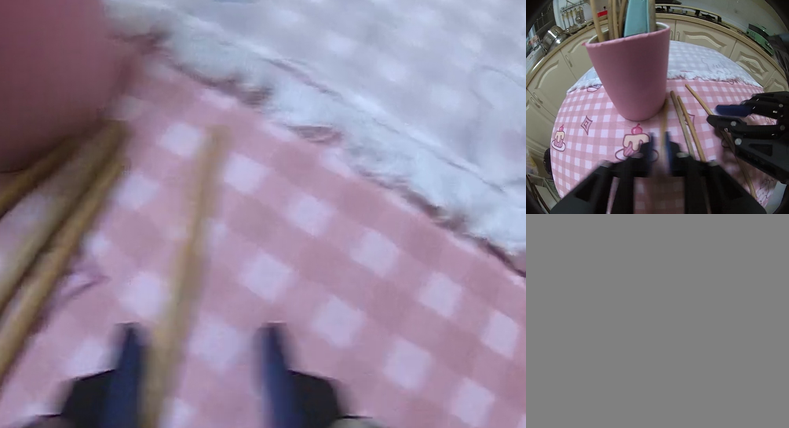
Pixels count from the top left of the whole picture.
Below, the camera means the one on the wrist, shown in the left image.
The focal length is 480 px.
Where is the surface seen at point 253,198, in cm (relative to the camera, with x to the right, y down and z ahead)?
(-0.3, -0.5, 14.9)

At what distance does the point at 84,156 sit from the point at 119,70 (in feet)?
0.123

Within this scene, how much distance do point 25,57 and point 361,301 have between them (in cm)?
11.6

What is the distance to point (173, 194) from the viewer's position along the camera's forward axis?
0.147 metres

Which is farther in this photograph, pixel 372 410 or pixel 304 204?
pixel 304 204

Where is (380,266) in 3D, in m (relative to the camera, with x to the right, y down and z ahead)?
(0.035, 0.016, 0.142)

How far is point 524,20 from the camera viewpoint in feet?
0.698

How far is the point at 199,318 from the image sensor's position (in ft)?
0.426

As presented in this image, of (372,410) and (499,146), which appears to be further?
(499,146)

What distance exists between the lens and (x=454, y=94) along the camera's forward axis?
177 mm

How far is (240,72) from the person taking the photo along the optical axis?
169 mm

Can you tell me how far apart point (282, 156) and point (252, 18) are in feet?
0.225

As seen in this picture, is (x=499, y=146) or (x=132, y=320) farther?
(x=499, y=146)

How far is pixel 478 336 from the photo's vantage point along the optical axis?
13.5 cm

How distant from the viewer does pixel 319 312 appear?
5.27 inches

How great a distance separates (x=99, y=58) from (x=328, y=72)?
8.2 cm

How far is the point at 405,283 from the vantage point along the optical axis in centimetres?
14.0

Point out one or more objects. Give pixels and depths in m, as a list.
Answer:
- outermost chopstick (192,239): 0.140 m
